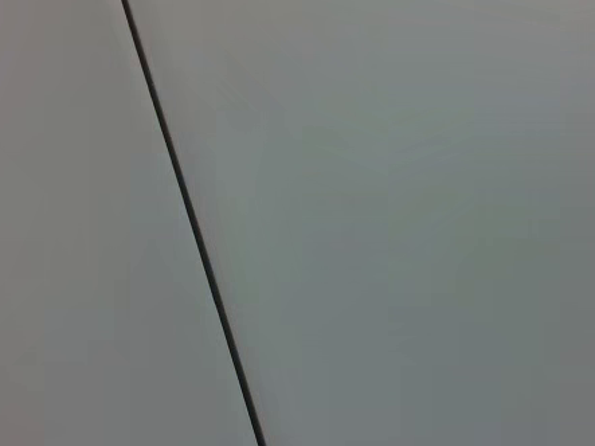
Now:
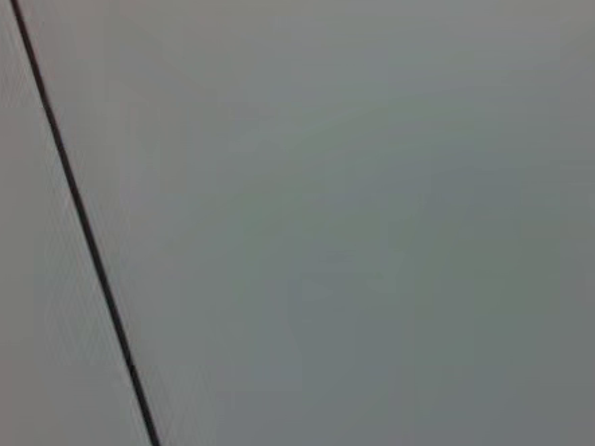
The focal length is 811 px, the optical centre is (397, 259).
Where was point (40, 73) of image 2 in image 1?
[159, 97]
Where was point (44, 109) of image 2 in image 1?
[163, 132]
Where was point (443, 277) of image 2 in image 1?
[542, 300]
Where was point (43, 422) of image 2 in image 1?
[161, 429]
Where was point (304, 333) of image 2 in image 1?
[405, 352]
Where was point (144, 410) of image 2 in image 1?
[254, 421]
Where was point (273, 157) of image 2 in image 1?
[375, 179]
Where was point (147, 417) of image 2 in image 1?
[256, 428]
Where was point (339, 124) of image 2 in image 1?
[438, 147]
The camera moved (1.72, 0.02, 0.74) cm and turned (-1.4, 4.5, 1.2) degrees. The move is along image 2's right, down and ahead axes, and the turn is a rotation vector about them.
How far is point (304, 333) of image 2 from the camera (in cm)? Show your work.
In image 1: (405, 352)
Lens distortion: small
Corrected for the turn = (405, 352) rotated by (1.4, -4.5, -1.2) degrees = (343, 333)
Disparity in x = 343 − 304 = 39 px
Pixels from centre = 343 − 397 = -54 px
Depth = (focal length × move right − pixels from centre × move ahead) ÷ disparity = (811 × 1.72 − (-54) × 0.74) ÷ 39 = (1394.92 − (-39.96)) ÷ 39 = 1434.88 ÷ 39 = 36.8 cm
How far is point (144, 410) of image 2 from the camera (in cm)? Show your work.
In image 1: (254, 421)
Lens distortion: small
Corrected for the turn = (254, 421) rotated by (1.4, -4.5, -1.2) degrees = (191, 407)
Disparity in x = 191 − 144 = 47 px
Pixels from centre = 191 − 397 = -206 px
Depth = (focal length × move right − pixels from centre × move ahead) ÷ disparity = (811 × 1.72 − (-206) × 0.74) ÷ 47 = (1394.92 − (-152.44)) ÷ 47 = 1547.36 ÷ 47 = 32.9 cm
